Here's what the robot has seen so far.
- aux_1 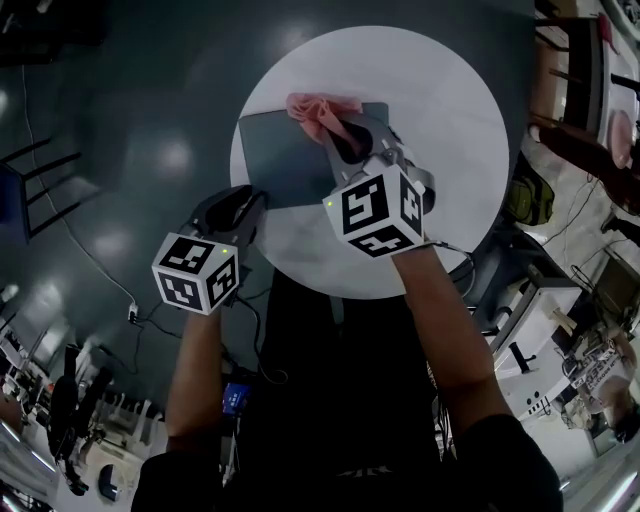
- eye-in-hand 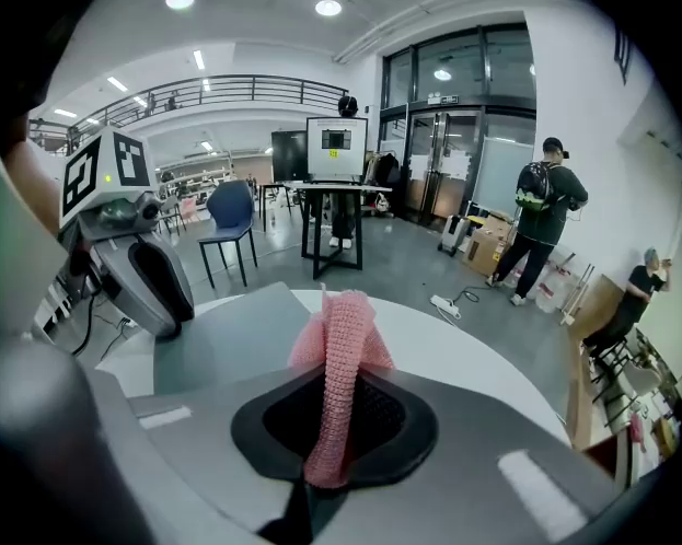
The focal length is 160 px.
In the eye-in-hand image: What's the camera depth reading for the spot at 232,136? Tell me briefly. 3.38 metres.
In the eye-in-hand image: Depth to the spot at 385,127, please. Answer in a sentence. The depth is 3.50 metres.
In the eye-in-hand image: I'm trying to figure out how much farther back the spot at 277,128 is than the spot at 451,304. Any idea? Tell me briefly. Around 2.32 metres, I think.
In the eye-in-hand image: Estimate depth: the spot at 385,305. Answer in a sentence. Its depth is about 0.20 metres.
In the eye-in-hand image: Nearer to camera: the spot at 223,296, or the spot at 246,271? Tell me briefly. The spot at 223,296, by the look of it.
